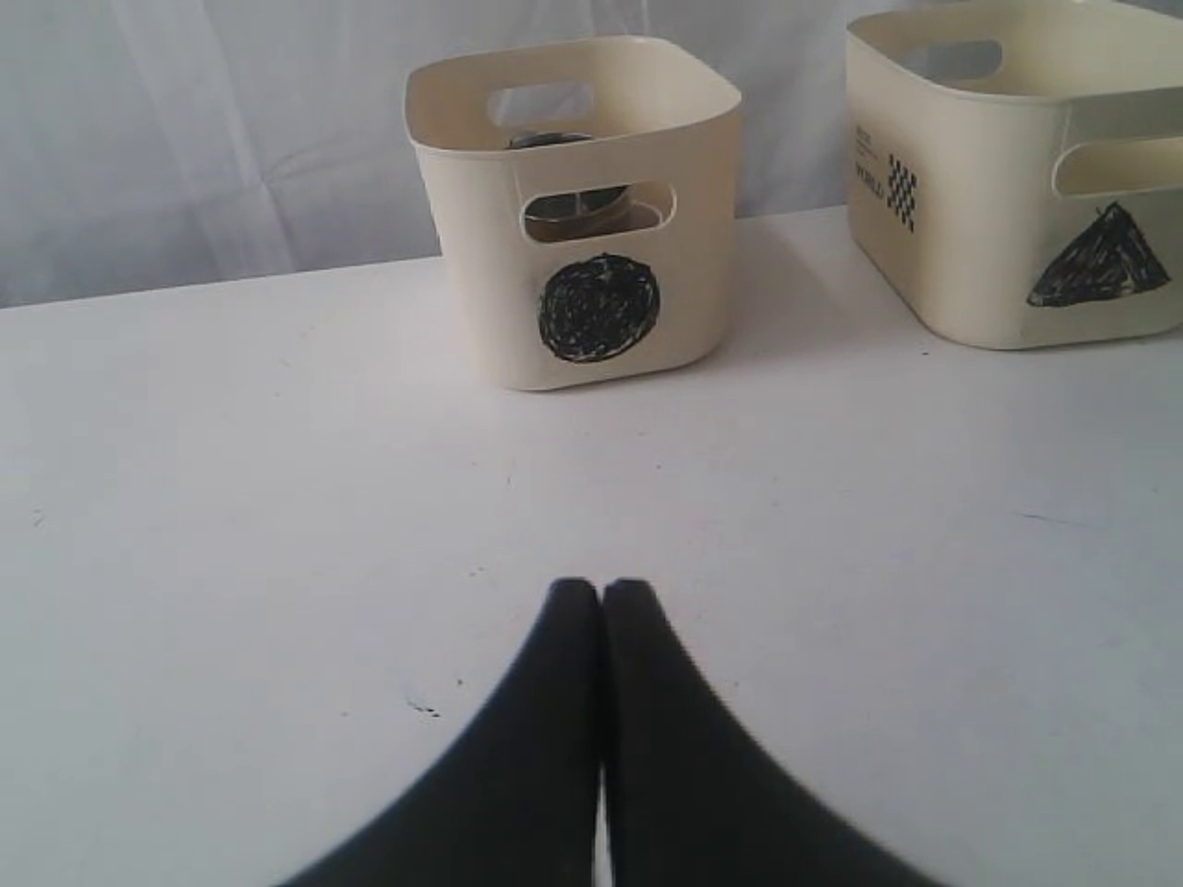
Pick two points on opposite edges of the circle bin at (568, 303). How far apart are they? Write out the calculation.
Real size ≈ 15.8 cm
Edge pixels: (438, 232), (735, 191)
Apparent size = √((735 − 438)² + (232 − 191)²) = 300 px
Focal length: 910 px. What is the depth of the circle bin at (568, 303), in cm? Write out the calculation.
Distance from the camera = focal length × real size ÷ apparent size = 910 × 15.8 ÷ 300 = 47.9 cm
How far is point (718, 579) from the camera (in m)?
0.382
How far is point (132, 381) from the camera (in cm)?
58.6
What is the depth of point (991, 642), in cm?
34.1
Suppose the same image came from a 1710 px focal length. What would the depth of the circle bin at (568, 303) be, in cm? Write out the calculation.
Distance from the camera = focal length × real size ÷ apparent size = 1710 × 15.8 ÷ 300 = 90.1 cm
